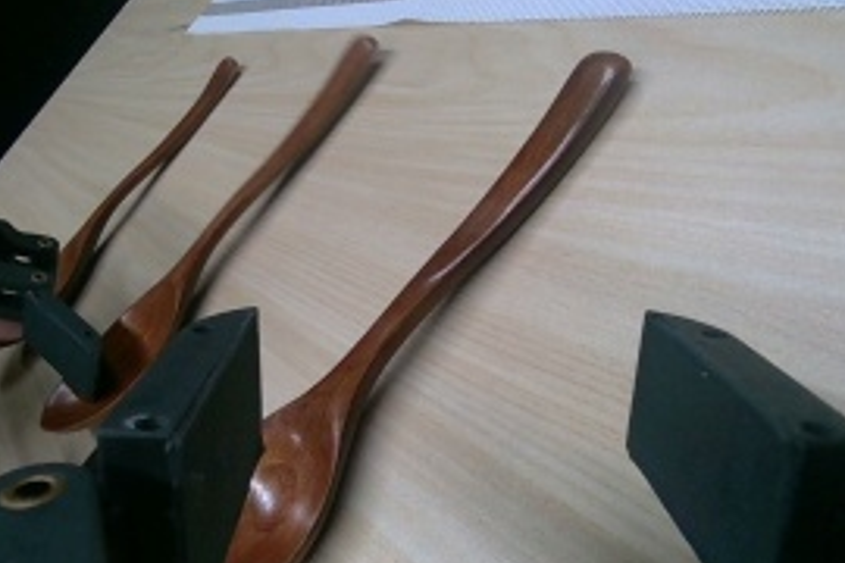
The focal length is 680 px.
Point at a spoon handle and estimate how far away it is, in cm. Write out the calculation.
Position in the image: (583, 107)
Edges: (338, 404), (621, 58)
Apparent size = sqrt((621 - 338)^2 + (404 - 58)^2) = 447 px
Physical size: about 11.2 cm
Distance from the camera = focal length * physical size / apparent size = 680 * 11.2 / 447 = 17.0 cm
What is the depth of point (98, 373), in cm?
23.3
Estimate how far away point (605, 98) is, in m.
0.171
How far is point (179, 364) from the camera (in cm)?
8.3
